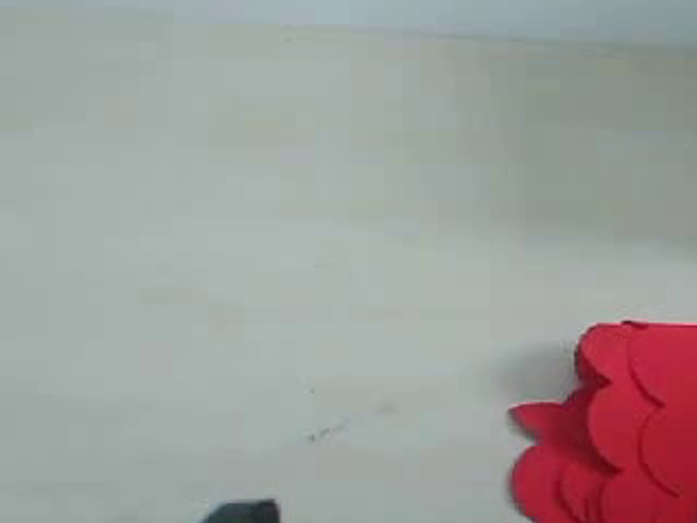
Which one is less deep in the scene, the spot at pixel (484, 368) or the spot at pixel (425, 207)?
spot at pixel (484, 368)

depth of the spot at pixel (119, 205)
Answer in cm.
50.3

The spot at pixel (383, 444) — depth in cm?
37.6

